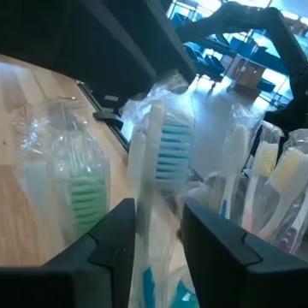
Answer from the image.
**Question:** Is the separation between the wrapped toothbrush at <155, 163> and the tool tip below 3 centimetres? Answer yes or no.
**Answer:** Yes.

